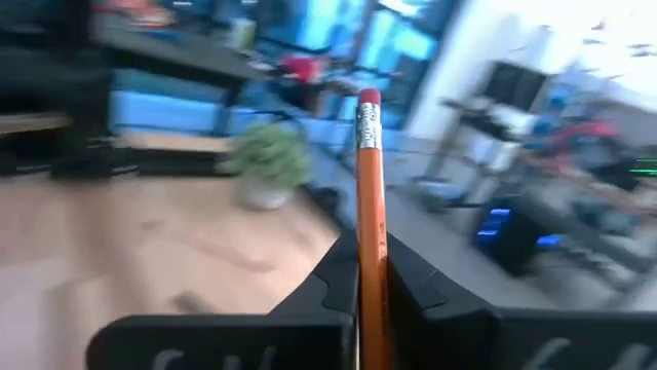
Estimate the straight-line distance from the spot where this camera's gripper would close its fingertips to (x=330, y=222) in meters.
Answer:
0.519

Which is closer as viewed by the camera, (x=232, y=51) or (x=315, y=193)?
(x=315, y=193)

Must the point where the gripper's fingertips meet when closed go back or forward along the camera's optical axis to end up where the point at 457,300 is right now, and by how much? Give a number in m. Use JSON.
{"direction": "back", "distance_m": 0.048}

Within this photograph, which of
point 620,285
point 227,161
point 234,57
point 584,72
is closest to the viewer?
point 227,161

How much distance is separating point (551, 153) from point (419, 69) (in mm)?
2131

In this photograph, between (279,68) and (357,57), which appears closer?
(279,68)

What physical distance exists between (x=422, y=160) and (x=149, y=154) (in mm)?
3938

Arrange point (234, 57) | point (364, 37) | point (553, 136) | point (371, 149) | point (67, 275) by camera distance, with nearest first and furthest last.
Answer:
point (371, 149) → point (67, 275) → point (234, 57) → point (553, 136) → point (364, 37)

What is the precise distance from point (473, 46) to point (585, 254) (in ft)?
9.634

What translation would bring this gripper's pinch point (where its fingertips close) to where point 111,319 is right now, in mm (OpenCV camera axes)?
(-225, 110, 207)

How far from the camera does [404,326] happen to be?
67 mm

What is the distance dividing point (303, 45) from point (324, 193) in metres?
3.554

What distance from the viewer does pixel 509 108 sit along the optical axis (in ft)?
9.123

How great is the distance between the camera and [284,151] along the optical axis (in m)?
0.538

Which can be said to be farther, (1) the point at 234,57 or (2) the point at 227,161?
(1) the point at 234,57

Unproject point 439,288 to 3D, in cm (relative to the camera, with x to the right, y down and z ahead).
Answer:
(2.1, 2.1, 6.6)

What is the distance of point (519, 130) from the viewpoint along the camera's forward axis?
283.6cm

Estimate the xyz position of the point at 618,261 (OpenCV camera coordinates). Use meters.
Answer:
(1.966, 0.531, 2.281)

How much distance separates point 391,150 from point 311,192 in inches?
145.22

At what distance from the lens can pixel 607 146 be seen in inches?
108.72

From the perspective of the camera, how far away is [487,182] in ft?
10.181

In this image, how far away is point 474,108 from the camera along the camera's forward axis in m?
2.936

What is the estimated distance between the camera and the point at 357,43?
4.051m

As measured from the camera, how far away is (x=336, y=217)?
624 millimetres

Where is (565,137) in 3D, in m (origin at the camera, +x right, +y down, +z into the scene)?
(2.054, -0.425, 2.940)

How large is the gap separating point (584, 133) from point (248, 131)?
11.027 ft

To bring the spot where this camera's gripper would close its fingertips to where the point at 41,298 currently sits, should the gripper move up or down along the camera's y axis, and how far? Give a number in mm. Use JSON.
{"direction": "down", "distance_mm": 89}
